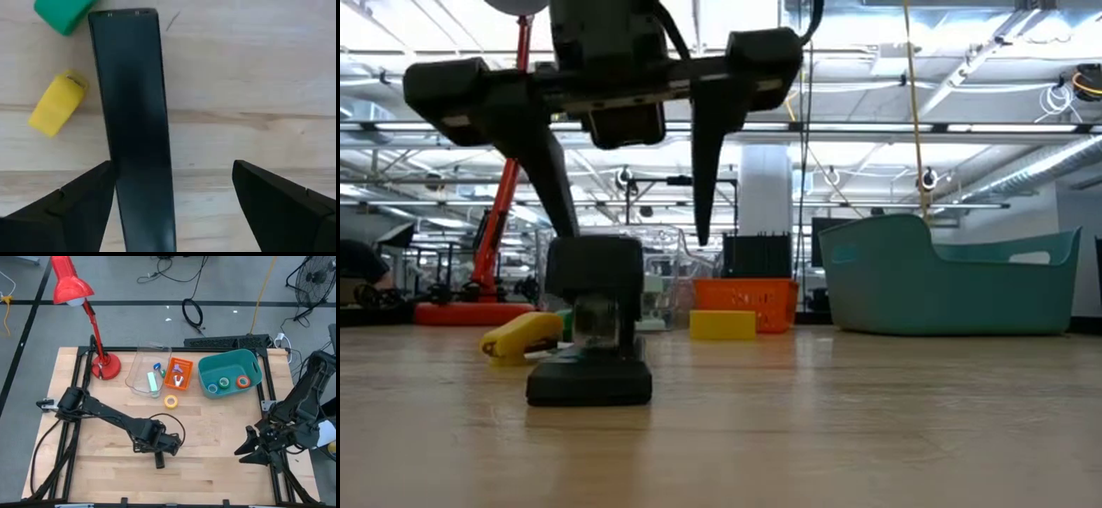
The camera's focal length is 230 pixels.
distance from the green block seen at x=64, y=14 to the small yellow block seen at x=57, y=105 in cm?
4.5
In three-dimensional space, how far apart are the point at x=78, y=124 and the point at x=266, y=85 in cm?
13.5
Work out how far the small yellow block seen at x=57, y=105 is from the camera's viewpoint. Answer in cm.
11.8
hey which is further back, the green block seen at x=64, y=14 or the point at x=104, y=239
point at x=104, y=239
Please tell me the depth of the point at x=306, y=74 as seen from the camera. Answer in cm.
17.3
I want to know how far the point at x=124, y=241 is from the point at x=306, y=74. Answer in cm.
16.8
What is the true 3D distance from the point at x=326, y=174 to the point at x=104, y=239 in cm?
20.6
Tell me the distance from the viewpoint to the point at x=124, y=241. Answer in cm.
12.3
